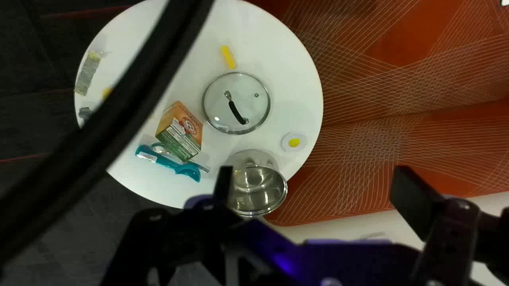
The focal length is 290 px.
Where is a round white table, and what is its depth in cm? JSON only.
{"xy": [286, 72], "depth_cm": 69.3}
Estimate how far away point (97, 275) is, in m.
2.08
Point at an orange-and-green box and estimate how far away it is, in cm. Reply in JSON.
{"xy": [181, 129], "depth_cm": 62.0}
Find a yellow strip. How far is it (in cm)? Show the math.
Pixel: (228, 57)
Edge pixels: (223, 45), (233, 68)
Size in pixels = sqrt((233 - 223)^2 + (68 - 45)^2) = 25 px
True size ≈ 5.5 cm
Depth = focal length * true size / size in pixels = 290 * 5.5 / 25 = 63.8 cm
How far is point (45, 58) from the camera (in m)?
1.28
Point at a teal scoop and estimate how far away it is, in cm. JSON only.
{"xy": [165, 161], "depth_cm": 76.1}
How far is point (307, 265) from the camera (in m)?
0.07
